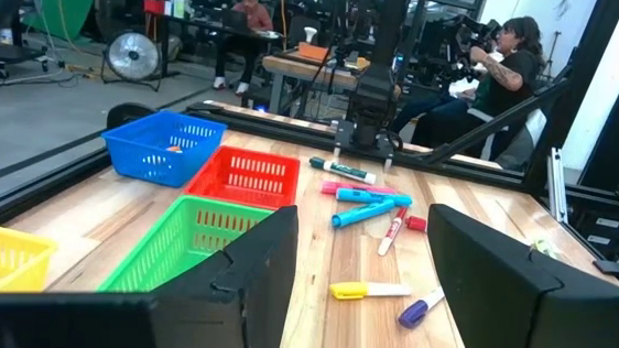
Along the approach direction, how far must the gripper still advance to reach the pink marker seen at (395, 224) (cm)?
33.6
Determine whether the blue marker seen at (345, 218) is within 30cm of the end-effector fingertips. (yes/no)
no
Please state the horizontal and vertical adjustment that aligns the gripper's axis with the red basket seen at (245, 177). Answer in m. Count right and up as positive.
(-0.138, -0.141)
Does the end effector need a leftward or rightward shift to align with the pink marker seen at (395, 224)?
right
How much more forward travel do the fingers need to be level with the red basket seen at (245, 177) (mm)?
374
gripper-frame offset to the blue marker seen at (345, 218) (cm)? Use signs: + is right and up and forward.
(0.4, -17.5, 31.7)
